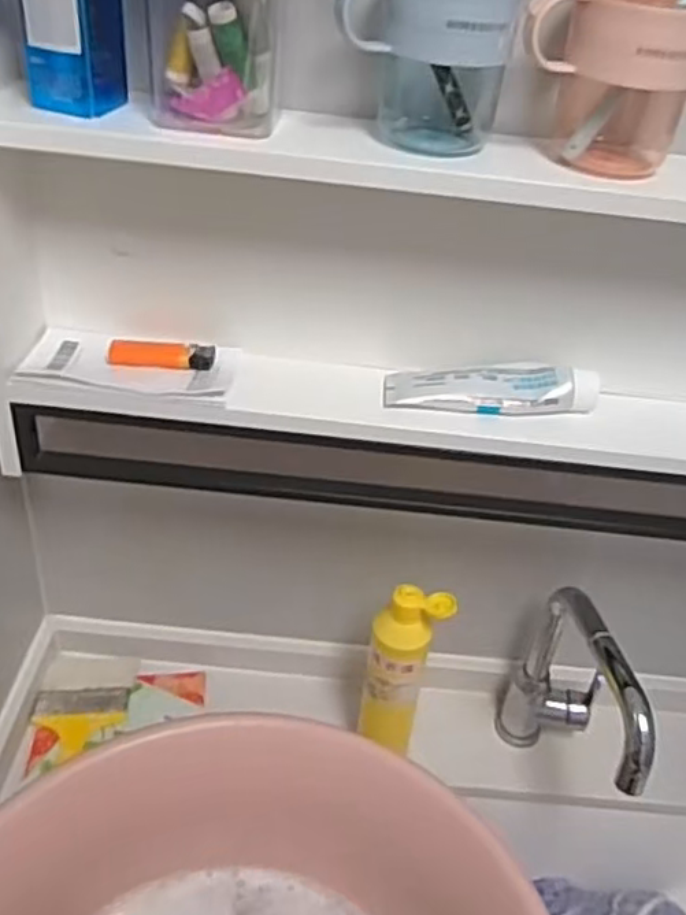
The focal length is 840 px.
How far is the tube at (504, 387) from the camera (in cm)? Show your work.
Endpoints: (382, 389), (599, 389)
Physical size ≈ 17.1 cm
Apparent size = 599 - 382 = 217 px
Depth = focal length · physical size / apparent size = 840 · 17.1 / 217 = 66.2 cm
